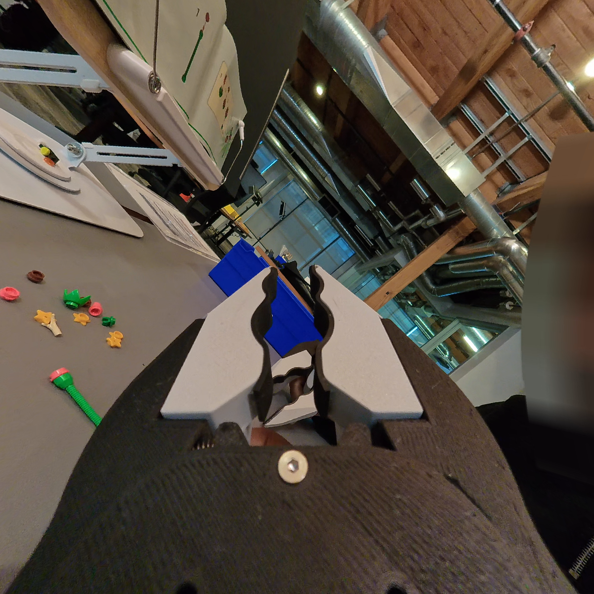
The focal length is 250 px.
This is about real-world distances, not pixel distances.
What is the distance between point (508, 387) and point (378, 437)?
367.8 centimetres

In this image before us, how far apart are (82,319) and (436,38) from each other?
3818 millimetres

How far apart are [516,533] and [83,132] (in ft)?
8.851

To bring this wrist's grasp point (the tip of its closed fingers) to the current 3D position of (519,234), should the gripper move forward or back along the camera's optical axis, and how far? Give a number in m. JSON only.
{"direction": "forward", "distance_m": 2.780}

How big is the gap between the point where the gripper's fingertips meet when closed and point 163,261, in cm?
29.1

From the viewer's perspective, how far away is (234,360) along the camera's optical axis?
0.078 m

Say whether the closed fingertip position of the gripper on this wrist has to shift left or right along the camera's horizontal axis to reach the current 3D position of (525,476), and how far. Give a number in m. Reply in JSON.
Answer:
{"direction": "right", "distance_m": 0.275}

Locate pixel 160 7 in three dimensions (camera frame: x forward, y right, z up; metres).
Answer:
(0.163, -0.089, 0.189)

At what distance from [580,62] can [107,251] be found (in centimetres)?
325.4

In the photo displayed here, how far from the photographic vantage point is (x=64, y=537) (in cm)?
4.4

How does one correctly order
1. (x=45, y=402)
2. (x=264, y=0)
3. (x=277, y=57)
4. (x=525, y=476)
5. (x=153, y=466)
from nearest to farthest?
(x=153, y=466), (x=45, y=402), (x=264, y=0), (x=525, y=476), (x=277, y=57)

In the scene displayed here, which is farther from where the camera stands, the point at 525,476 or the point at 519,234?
the point at 519,234

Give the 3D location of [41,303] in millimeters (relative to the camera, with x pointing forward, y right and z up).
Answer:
(152, -156, -4)

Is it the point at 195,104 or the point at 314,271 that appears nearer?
the point at 314,271

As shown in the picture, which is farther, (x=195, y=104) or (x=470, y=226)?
(x=470, y=226)

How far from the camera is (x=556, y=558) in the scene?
0.811ft

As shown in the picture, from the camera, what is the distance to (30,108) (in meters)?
2.153

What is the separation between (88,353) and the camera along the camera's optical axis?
155 millimetres

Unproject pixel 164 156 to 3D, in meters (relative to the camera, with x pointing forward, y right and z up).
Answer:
(0.327, -0.173, 0.184)

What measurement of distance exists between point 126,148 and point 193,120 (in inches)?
5.46

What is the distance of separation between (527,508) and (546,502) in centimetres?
2.0

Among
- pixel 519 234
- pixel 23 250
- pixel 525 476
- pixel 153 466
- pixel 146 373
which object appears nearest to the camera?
pixel 153 466

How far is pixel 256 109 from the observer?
1.319ft

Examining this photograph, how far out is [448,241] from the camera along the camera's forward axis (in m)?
2.994

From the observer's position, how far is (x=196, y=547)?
0.132ft

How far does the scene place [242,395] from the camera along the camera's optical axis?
0.222ft

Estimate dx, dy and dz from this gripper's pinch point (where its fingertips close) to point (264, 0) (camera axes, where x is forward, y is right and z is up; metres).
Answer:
(0.121, -0.036, 0.311)
